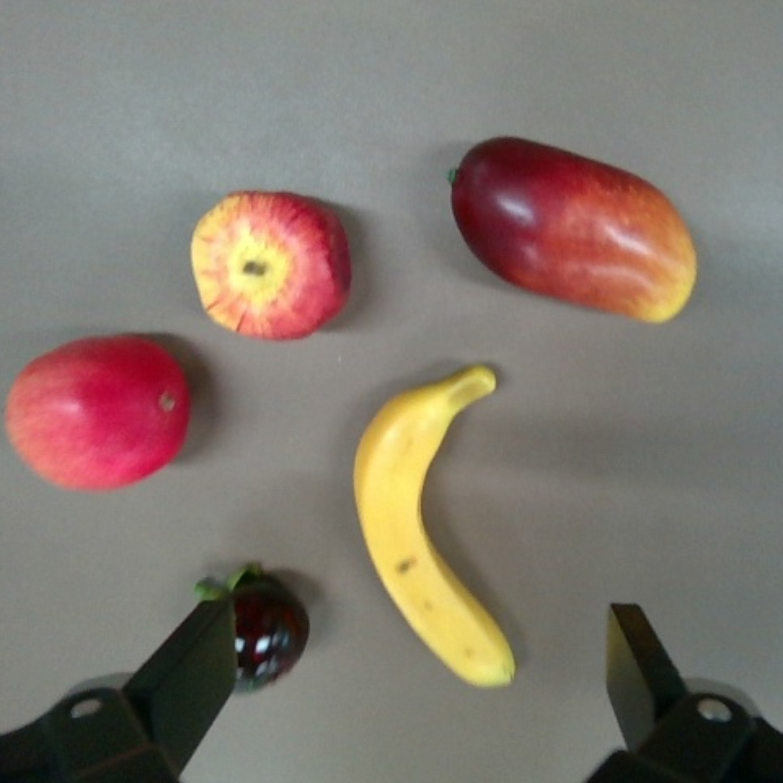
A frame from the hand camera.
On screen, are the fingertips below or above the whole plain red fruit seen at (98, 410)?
below
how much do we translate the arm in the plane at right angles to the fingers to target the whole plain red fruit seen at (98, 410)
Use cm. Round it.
15 to the left, then 5 up
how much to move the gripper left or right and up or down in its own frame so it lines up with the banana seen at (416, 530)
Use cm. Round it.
1 to the left, then 2 down
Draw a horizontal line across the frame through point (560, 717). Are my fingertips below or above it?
above
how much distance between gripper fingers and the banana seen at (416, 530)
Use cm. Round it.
17
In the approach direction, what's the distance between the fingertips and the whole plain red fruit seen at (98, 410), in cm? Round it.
12
